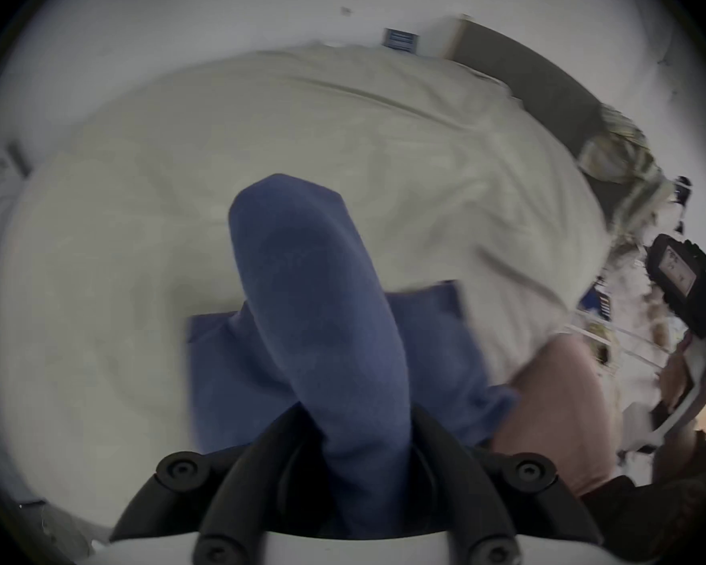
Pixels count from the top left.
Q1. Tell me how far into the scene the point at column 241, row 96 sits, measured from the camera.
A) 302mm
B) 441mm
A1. A

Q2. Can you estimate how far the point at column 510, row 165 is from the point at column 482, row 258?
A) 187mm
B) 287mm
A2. B

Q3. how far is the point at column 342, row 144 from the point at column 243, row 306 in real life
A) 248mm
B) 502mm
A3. A

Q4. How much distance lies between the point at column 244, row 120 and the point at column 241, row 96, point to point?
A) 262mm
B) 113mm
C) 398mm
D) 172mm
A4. B

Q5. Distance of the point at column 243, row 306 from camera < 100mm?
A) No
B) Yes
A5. A

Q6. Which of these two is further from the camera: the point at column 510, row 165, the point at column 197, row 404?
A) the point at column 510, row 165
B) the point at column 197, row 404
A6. A

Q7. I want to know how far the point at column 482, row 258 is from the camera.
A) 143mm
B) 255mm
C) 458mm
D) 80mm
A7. B

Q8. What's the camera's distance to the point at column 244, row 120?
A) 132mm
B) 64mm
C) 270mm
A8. C

